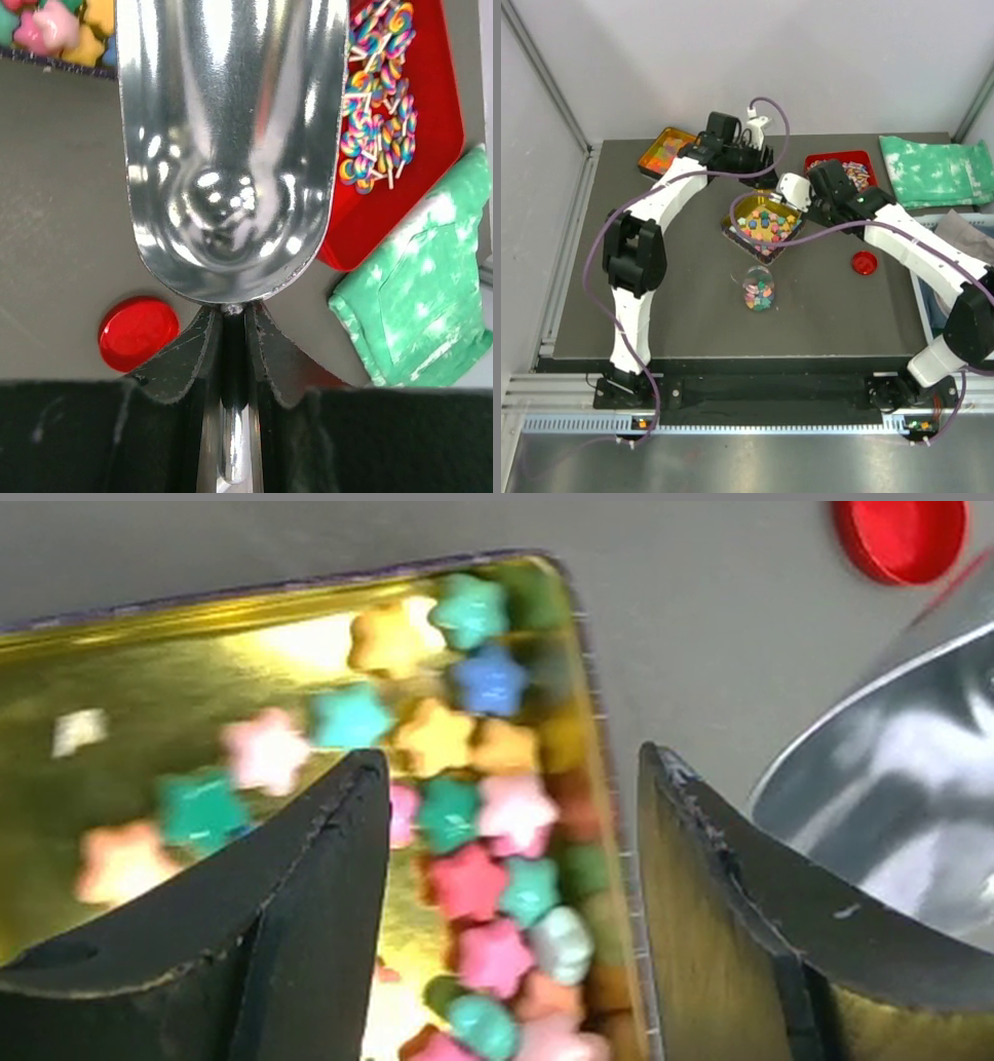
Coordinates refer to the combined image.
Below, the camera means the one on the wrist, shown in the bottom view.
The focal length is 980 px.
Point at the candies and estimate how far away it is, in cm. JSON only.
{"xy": [495, 877], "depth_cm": 29.8}
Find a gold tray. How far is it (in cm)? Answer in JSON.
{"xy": [4, 796], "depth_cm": 25.6}
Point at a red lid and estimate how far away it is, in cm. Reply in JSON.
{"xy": [900, 507], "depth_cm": 40.6}
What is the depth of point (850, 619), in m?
0.394
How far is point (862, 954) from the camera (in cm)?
7.2
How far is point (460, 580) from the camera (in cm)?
30.4
